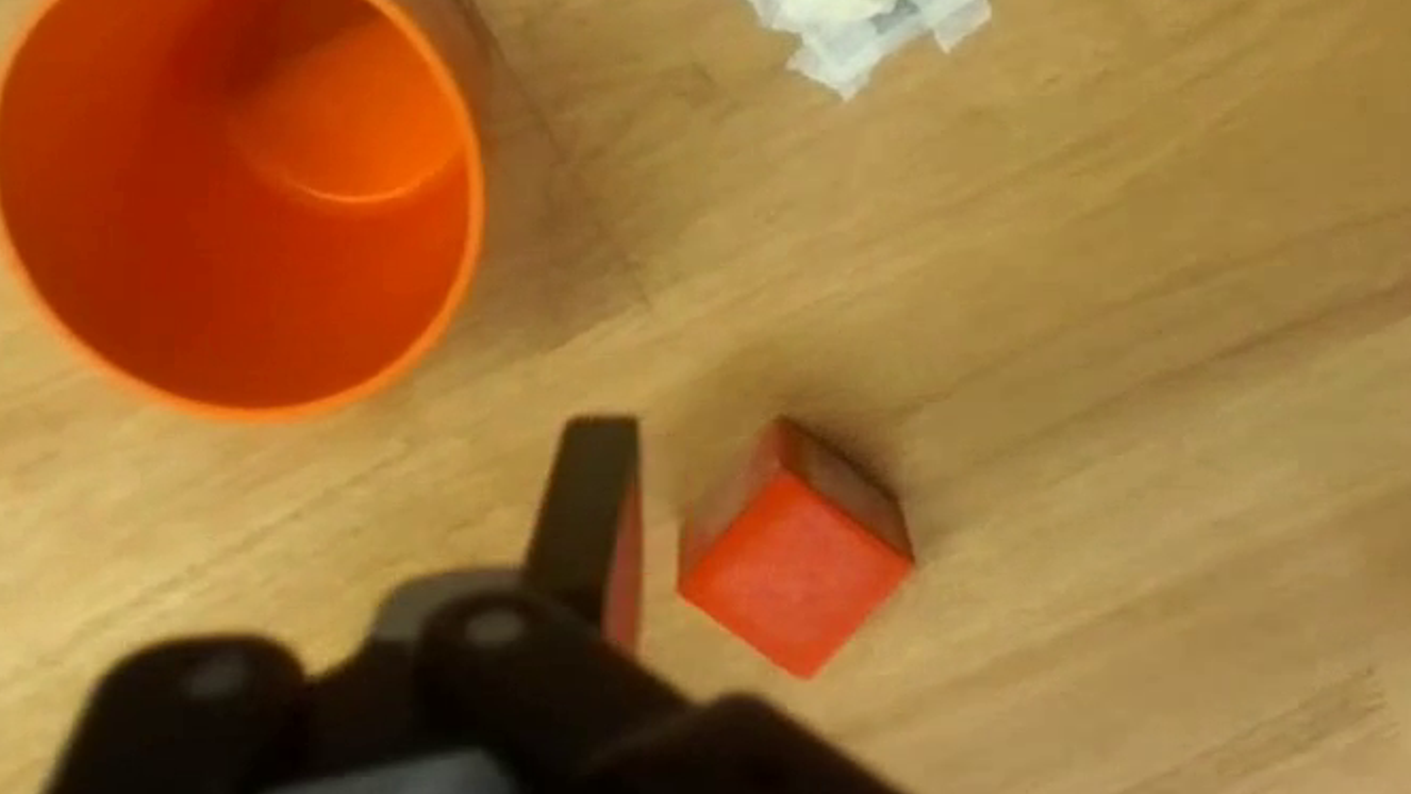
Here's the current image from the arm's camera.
To stop the red block at column 797, row 552 from being pushed sideways into the orange cup, which side of the red block at column 797, row 552 should a stopper go on, right or left, as the camera sees it?
left
Is the left half of the image free of the orange cup?
no
If a level laser beam moves upward across the image from its bottom, which of the red block at column 797, row 552 or the orange cup does it cross first?
the red block
